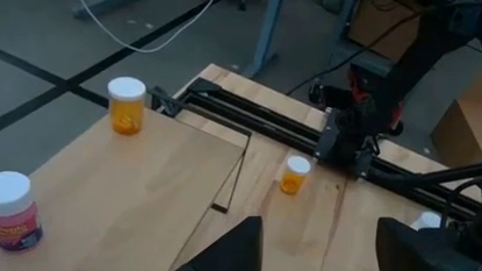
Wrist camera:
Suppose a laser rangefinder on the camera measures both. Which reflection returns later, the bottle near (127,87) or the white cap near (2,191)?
the bottle
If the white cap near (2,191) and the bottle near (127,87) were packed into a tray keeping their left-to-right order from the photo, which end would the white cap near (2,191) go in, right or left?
left
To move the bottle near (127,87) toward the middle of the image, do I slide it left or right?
right
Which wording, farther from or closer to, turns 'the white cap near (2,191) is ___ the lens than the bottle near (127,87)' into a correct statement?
closer to
